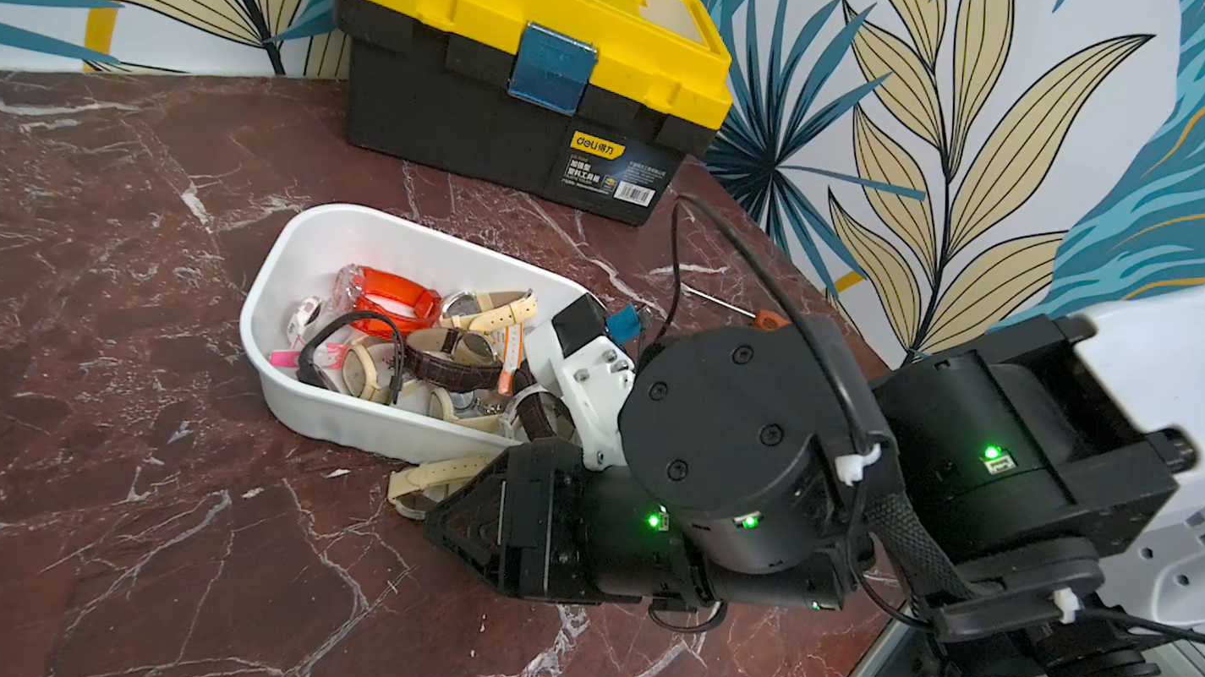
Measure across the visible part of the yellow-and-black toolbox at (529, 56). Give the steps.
Real size ≈ 34.9 cm
Edges: (336, 0), (726, 113)
Size in the image = √((726 − 336)² + (113 − 0)²) = 406 px
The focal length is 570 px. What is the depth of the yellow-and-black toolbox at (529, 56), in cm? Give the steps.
Distance from the camera = focal length × real size ÷ size in the image = 570 × 34.9 ÷ 406 = 49.0 cm
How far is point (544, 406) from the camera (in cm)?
40.3
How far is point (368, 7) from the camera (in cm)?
44.3
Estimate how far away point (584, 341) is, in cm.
29.0
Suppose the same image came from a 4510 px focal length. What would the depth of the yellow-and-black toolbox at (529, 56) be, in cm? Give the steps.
Distance from the camera = focal length × real size ÷ size in the image = 4510 × 34.9 ÷ 406 = 387.7 cm
